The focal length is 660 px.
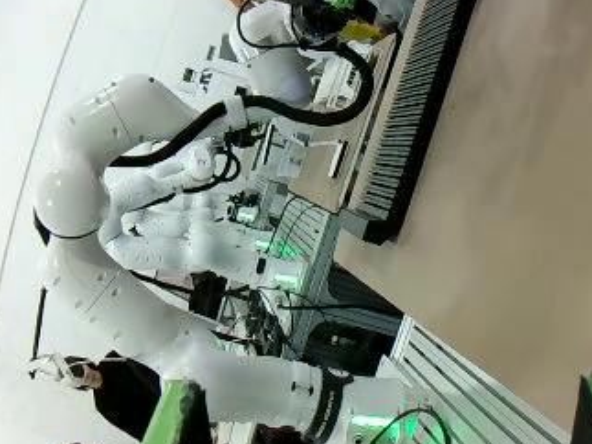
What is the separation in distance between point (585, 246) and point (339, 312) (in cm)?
166.3

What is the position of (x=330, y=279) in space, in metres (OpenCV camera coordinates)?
(0.117, 0.197, 2.228)

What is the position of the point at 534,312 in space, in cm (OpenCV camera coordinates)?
(19.5, 7.6, 51.3)

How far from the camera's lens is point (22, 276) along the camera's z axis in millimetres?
4904

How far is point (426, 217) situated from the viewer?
82.9 cm

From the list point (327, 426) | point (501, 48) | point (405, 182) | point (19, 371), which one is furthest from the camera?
point (19, 371)

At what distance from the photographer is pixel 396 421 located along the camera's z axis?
3.235 ft

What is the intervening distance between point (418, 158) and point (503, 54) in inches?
8.31

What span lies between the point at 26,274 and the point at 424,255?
4.721 metres

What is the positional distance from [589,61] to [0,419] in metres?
4.662

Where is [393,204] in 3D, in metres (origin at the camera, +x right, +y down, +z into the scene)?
(0.133, -0.024, 0.900)

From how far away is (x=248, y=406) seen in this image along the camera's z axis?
3.267 ft

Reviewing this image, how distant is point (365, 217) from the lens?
37.97 inches

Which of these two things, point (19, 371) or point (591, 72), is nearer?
point (591, 72)

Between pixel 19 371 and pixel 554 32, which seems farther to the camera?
pixel 19 371

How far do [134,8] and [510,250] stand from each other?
4637 millimetres

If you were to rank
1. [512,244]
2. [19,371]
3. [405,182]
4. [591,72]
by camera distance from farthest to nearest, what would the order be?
[19,371] → [405,182] → [512,244] → [591,72]

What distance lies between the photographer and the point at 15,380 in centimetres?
492.4

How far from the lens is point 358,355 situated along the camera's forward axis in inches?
100.86

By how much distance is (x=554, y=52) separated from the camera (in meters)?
0.608

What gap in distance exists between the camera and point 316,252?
6.994ft

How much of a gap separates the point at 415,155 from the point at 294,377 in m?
0.400
